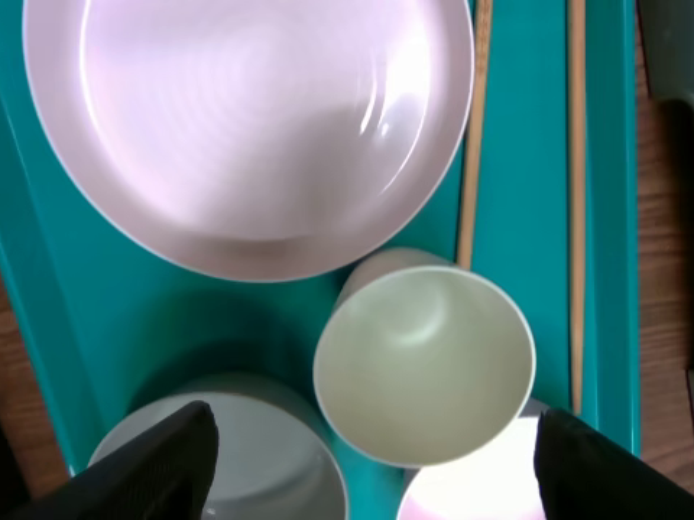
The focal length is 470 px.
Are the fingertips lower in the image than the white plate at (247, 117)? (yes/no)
Yes

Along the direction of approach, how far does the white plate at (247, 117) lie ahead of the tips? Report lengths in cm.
15.6

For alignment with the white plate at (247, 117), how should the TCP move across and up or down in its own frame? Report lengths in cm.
left 6.1; up 3.6

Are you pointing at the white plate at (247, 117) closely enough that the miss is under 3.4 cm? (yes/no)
No

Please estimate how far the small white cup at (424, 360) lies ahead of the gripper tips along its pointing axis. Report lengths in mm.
119

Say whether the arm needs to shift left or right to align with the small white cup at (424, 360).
right

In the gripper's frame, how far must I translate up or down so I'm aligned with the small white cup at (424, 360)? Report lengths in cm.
down 7.6

